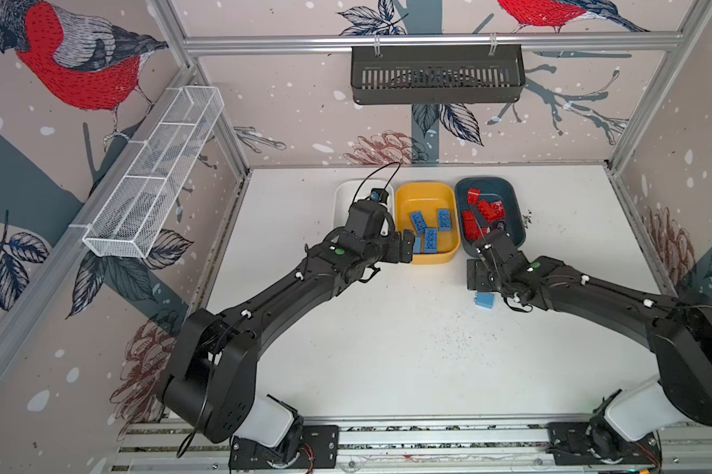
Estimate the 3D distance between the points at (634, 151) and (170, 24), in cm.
128.7
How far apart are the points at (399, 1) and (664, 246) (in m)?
0.927
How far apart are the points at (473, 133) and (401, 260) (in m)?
0.562
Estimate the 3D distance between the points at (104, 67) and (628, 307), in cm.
97.4
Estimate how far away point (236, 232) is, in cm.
108.8
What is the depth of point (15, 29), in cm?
57.4
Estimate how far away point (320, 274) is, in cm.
58.1
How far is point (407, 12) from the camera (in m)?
0.930
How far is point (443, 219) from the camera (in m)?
1.078
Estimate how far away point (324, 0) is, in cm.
89.6
